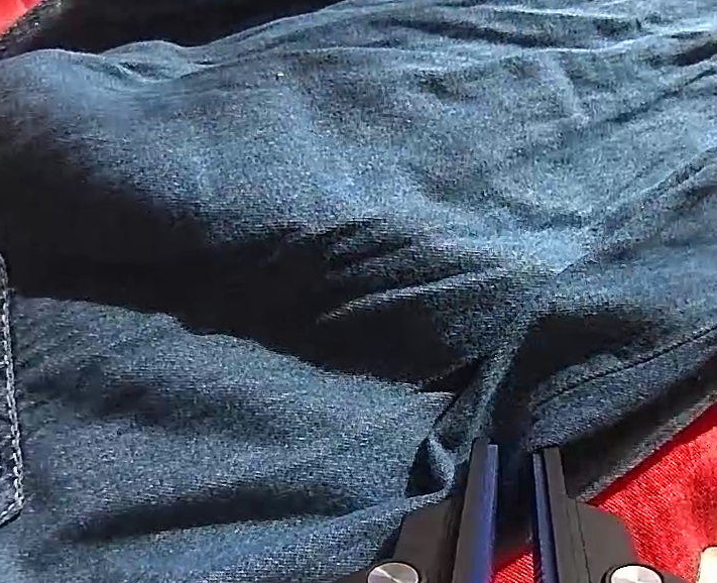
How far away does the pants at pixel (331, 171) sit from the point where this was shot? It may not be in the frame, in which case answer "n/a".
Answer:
roughly 135 mm
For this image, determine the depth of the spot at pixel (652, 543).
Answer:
roughly 130 mm
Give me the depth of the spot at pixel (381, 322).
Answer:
roughly 126 mm
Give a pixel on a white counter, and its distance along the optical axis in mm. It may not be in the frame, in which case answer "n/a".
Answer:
n/a
